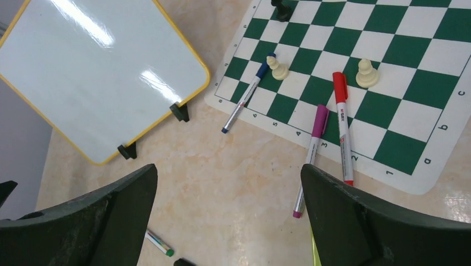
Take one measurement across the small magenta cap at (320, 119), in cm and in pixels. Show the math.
Physical size: about 4.0 cm
Opposite edges: (317, 136), (323, 105)
Apparent size = sqrt((323 - 317)^2 + (136 - 105)^2) = 32 px
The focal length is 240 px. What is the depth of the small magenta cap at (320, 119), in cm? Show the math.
Depth = focal length * physical size / apparent size = 240 * 4.0 / 32 = 30.0 cm
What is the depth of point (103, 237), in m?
0.09
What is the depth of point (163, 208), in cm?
41.6
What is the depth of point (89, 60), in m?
0.41
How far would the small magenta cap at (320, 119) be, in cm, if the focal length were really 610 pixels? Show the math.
Depth = focal length * physical size / apparent size = 610 * 4.0 / 32 = 76.2 cm
